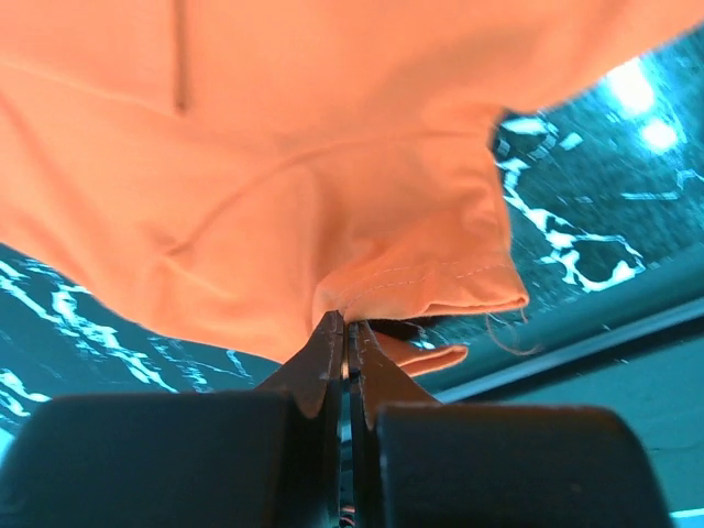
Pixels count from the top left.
Question: Is the distance from the camera to point (678,453) smaller than the distance from the camera to point (449,285)? Yes or no?
Answer: no

Question: What depth does the camera see point (36,275) at? I need it in inches.
Answer: 10.3

Question: Is point (685,68) at less than 10 inches from the camera? Yes or no?
Answer: yes

Question: If I'm looking through this camera, how far away is point (585,45)? I need it in inches.
Answer: 4.9

Question: When you look at this picture and think about how far things are from the camera, which would you say is nearer, point (469,220) or point (157,229)?
Answer: point (469,220)

Question: How far is point (36,275) to point (157,229)? I need it in inches.
Answer: 4.5

Question: how far is point (469,220) from point (585,45) in real life
I need it in inches.
Answer: 2.5

